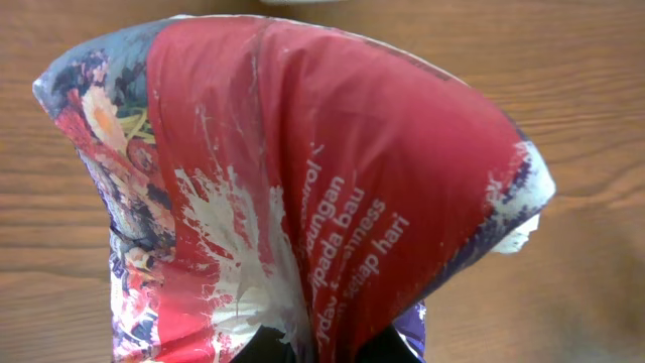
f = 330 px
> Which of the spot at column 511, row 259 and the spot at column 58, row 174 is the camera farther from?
spot at column 511, row 259
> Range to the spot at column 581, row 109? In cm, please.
29.6
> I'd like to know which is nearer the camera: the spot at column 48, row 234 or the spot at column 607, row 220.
spot at column 48, row 234
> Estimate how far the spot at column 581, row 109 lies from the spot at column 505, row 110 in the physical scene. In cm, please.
8.4
